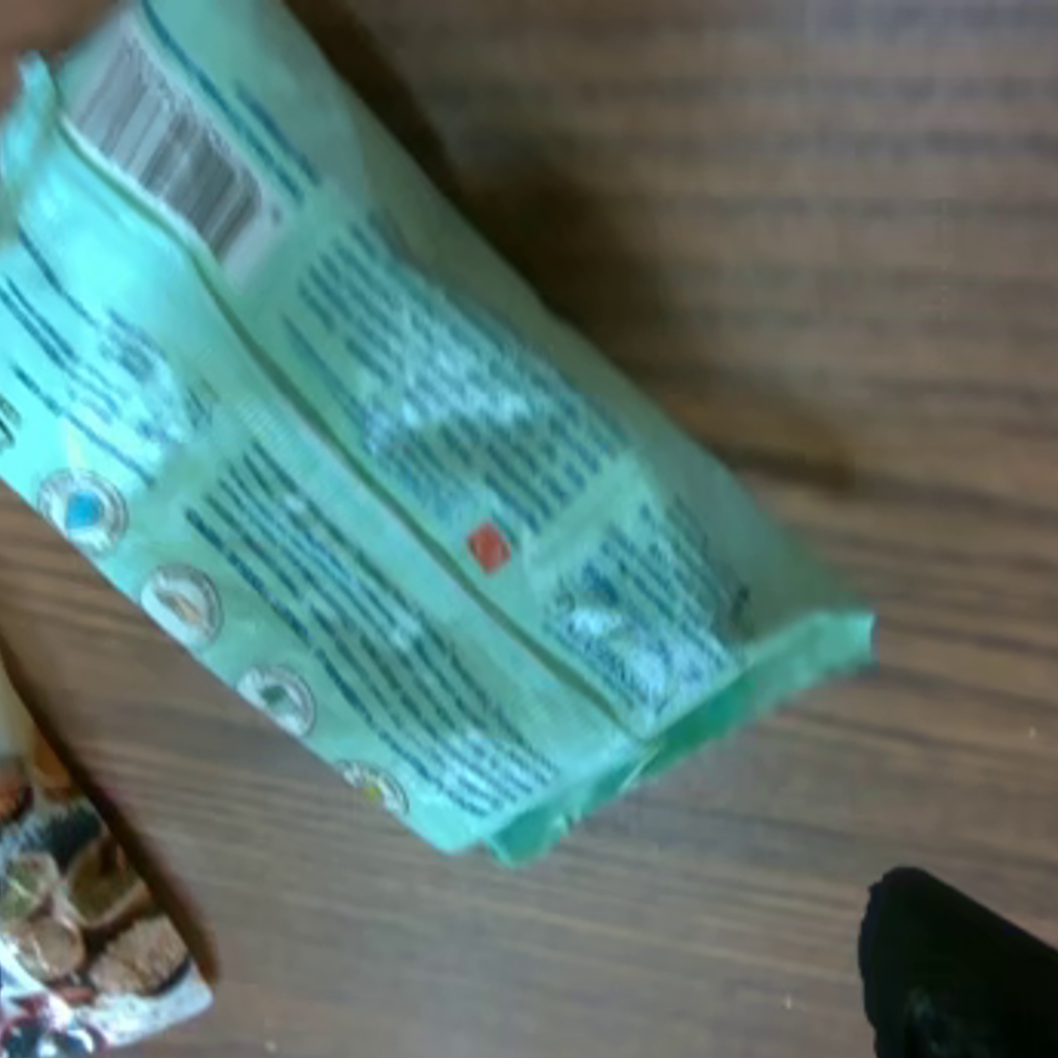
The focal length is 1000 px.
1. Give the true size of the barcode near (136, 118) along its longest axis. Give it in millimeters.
24 millimeters
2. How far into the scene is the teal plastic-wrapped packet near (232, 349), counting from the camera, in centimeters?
12.3 centimeters
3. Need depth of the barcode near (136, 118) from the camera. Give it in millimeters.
112 millimeters
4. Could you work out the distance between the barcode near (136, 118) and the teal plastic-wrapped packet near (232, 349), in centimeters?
2.8 centimeters
